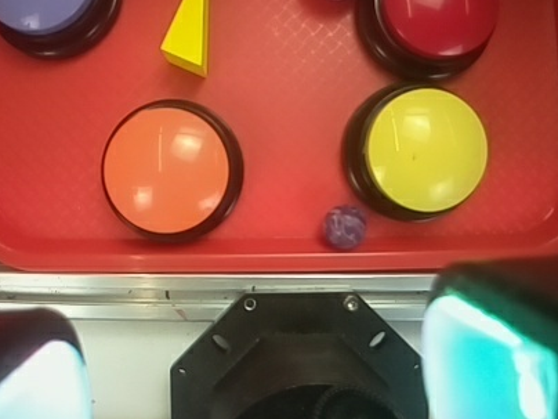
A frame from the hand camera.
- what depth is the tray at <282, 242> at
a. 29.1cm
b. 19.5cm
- a
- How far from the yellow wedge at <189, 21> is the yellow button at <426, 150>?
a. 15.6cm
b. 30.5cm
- a
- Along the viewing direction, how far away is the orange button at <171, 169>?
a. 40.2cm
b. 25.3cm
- b
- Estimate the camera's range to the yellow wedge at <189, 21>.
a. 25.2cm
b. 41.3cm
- a
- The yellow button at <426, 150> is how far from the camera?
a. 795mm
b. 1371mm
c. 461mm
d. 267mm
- d
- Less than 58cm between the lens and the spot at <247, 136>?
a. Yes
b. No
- a
